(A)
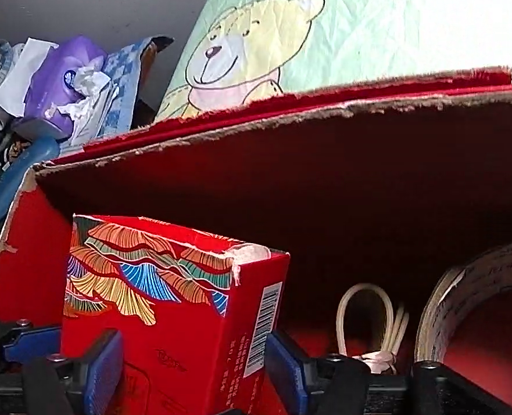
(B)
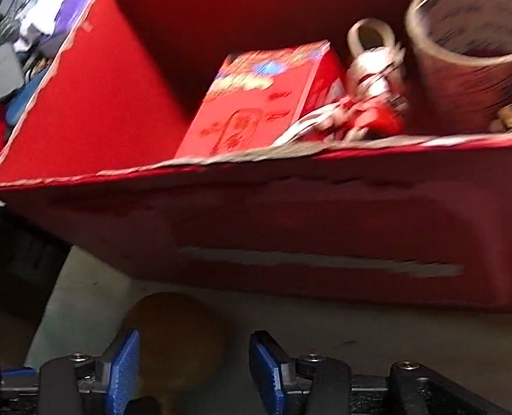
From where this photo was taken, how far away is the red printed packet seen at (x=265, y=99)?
25.3 centimeters
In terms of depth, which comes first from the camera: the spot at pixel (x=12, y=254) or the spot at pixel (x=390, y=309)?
the spot at pixel (x=390, y=309)
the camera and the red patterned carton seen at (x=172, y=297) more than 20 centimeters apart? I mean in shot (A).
nope
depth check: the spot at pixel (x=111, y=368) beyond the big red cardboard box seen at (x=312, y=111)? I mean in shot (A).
nope
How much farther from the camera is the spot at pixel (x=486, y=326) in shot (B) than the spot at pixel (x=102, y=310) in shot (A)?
3.5 centimeters
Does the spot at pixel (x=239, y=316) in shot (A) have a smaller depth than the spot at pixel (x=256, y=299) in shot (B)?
yep
